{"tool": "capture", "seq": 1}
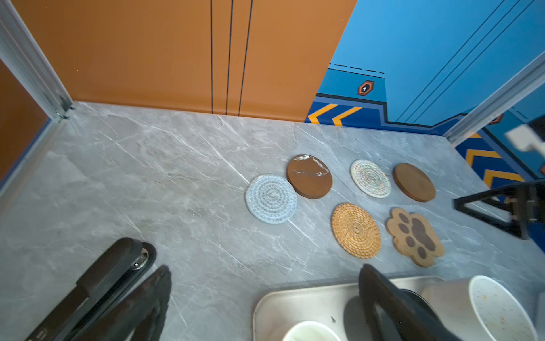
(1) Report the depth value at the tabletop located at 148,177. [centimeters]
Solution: 36.7cm.
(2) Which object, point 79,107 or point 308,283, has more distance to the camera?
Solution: Point 79,107.
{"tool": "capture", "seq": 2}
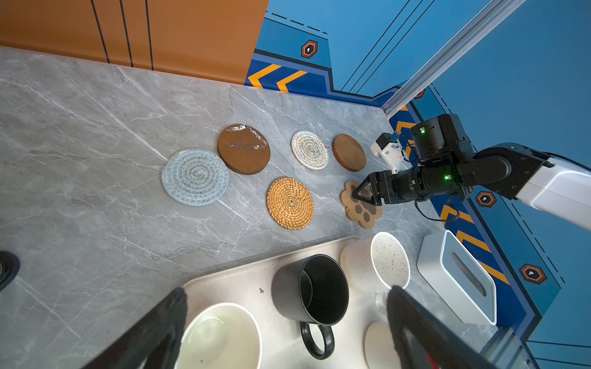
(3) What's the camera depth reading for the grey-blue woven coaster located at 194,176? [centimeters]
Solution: 36.1cm.
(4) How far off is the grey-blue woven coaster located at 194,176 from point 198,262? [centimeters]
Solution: 13.3cm.
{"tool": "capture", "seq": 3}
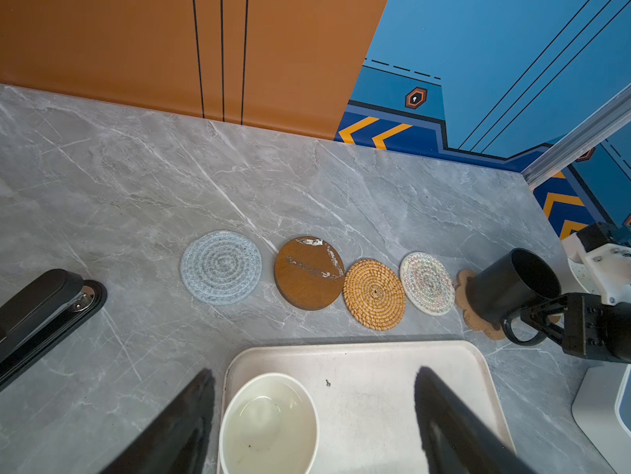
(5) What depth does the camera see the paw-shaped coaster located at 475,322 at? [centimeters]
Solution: 44.7cm.
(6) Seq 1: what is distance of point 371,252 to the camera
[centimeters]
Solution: 36.9cm.
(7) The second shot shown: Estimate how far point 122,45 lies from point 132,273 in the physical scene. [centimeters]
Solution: 38.9cm.
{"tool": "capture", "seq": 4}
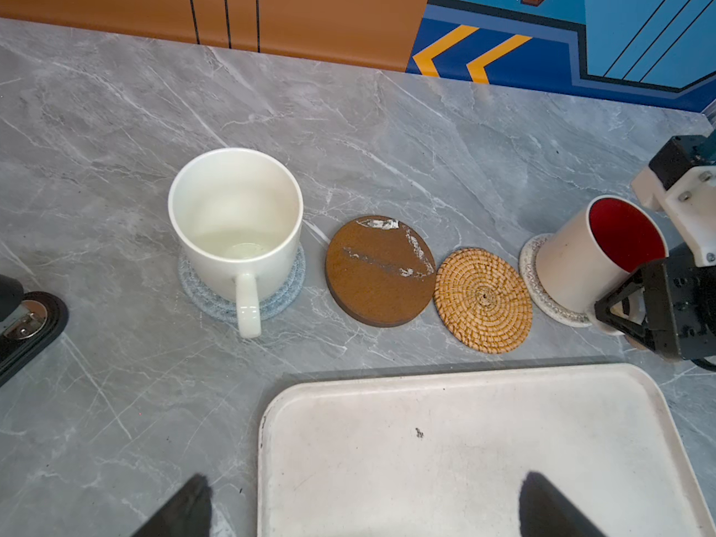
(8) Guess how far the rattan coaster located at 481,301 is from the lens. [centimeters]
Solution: 36.9cm.
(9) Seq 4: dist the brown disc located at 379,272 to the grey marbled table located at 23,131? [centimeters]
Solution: 35.3cm.
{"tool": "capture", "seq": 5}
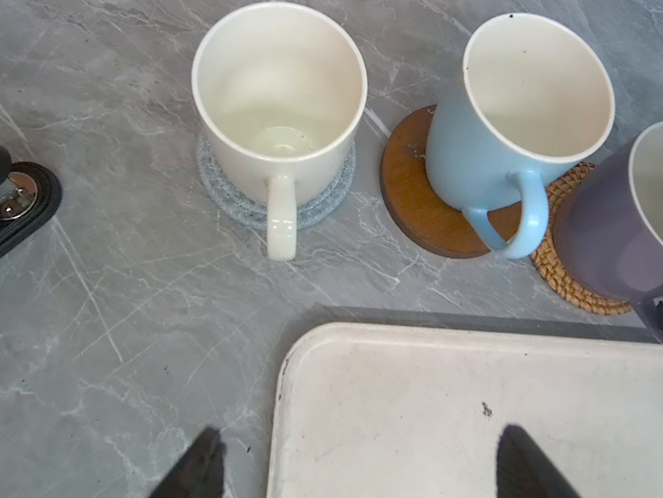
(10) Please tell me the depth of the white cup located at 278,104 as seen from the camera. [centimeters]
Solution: 28.5cm.
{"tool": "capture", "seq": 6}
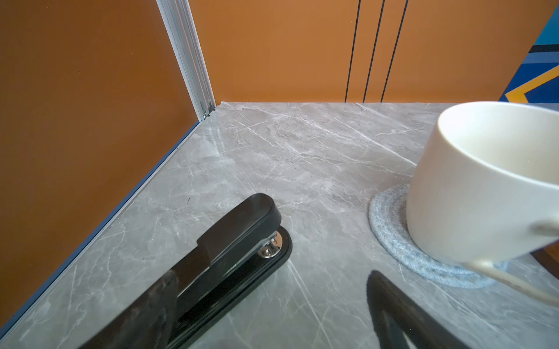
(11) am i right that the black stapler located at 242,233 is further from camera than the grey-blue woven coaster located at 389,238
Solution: No.
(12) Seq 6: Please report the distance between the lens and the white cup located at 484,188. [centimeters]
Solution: 10.5cm.
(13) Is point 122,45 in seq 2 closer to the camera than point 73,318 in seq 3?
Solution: No.
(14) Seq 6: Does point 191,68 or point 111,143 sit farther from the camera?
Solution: Point 191,68.
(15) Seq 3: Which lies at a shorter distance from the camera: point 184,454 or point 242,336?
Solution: Point 184,454.
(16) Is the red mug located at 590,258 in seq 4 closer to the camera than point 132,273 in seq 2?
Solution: No.
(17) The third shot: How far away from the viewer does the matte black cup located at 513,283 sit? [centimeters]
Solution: 38.7cm.
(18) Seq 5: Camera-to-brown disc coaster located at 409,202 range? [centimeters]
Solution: 30.9cm.
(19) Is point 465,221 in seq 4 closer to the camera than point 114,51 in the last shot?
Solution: No.
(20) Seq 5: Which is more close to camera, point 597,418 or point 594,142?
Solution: Point 594,142.
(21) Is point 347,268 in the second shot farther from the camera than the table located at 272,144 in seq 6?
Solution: Yes.
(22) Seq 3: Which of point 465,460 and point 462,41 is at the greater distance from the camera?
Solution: Point 462,41.
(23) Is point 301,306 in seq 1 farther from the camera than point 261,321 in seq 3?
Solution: No.
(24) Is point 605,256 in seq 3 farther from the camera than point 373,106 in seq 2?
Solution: No.
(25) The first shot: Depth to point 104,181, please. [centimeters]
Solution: 34.5cm.
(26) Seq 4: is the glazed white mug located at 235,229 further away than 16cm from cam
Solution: Yes.
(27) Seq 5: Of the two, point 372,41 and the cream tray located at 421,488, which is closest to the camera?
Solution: The cream tray located at 421,488.
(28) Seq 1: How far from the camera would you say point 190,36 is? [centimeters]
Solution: 38.6cm.
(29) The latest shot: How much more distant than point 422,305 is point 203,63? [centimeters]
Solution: 30.3cm.
